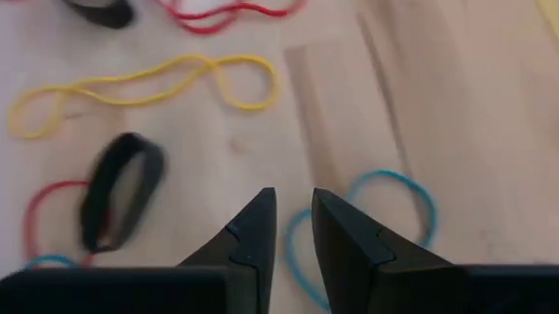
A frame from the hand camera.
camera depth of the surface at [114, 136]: 15.8 centimetres.
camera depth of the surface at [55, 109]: 16.1 centimetres.
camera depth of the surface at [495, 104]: 15.8 centimetres.
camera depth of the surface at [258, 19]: 16.8 centimetres.
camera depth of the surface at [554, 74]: 16.0 centimetres.
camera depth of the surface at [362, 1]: 16.9 centimetres.
